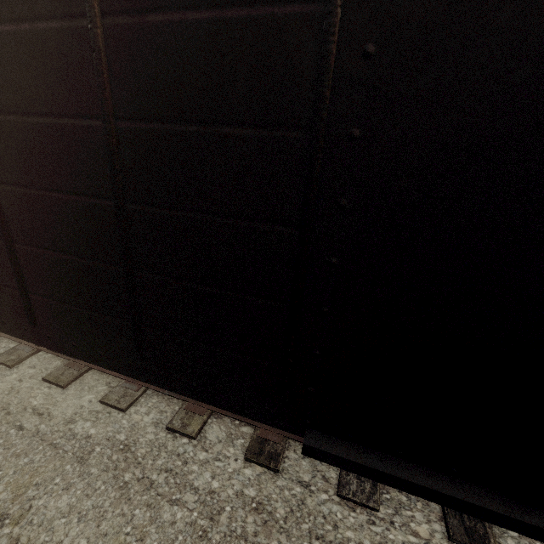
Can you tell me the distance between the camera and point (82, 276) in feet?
7.60

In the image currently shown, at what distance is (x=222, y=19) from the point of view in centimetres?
135

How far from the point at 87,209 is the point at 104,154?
1.53 ft

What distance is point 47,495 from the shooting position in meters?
2.76

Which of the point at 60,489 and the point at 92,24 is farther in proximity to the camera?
the point at 60,489

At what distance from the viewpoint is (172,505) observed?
9.04ft

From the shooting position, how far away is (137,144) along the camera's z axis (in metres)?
1.73

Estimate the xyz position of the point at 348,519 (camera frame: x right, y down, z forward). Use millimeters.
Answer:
(745, 2398, 2633)

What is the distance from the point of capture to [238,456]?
310cm

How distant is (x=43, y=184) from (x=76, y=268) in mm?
685

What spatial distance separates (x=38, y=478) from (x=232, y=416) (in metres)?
2.08

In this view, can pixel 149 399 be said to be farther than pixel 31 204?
Yes

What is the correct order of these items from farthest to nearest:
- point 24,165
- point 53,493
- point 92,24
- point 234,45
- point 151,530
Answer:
point 53,493 → point 151,530 → point 24,165 → point 92,24 → point 234,45

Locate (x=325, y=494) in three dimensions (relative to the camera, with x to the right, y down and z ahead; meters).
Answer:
(0.55, 2.30, 2.82)

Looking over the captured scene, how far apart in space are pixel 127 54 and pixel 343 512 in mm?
4074

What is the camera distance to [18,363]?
4117mm

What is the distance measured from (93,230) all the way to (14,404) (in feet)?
10.5

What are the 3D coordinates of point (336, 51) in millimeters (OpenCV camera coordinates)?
(295, -1014, 1251)

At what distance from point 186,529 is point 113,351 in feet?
6.03

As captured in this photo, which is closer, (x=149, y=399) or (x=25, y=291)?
(x=25, y=291)

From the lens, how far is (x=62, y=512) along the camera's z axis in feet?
8.66

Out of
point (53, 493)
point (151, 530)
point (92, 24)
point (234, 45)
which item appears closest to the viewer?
point (234, 45)

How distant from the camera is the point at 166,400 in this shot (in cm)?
371
